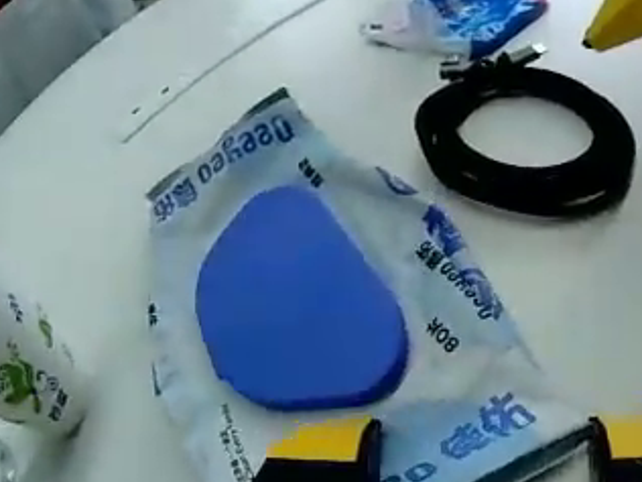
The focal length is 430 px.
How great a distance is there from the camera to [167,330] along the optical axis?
0.181 metres

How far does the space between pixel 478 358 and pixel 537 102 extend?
0.150 meters

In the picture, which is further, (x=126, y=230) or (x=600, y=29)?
(x=126, y=230)

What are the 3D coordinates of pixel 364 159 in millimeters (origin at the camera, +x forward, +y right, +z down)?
(213, 21, -40)

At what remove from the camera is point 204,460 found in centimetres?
14.4

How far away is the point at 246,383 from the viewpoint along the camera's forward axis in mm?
149

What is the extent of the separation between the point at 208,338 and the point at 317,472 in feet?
0.302

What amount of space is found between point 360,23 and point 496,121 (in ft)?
0.620

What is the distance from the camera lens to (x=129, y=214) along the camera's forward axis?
264 mm

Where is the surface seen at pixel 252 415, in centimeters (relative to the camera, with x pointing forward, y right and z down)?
(14.6, -2.8, 6.1)

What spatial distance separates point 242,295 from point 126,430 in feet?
0.278

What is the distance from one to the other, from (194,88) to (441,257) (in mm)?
292

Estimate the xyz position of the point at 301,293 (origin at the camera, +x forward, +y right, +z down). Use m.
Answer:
(0.164, -0.008, 0.020)

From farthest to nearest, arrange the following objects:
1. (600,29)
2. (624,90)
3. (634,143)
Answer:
1. (624,90)
2. (634,143)
3. (600,29)

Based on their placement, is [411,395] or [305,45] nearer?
[411,395]

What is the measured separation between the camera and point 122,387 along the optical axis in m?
0.181

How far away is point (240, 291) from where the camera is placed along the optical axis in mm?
175

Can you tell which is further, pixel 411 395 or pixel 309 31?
pixel 309 31

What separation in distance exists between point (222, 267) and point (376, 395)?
9.0 cm

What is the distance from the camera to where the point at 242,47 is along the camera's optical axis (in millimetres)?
381

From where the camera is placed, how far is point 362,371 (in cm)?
13.6

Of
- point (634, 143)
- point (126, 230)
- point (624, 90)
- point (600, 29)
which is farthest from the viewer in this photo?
point (126, 230)

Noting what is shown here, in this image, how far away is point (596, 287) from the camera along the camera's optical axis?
0.130m
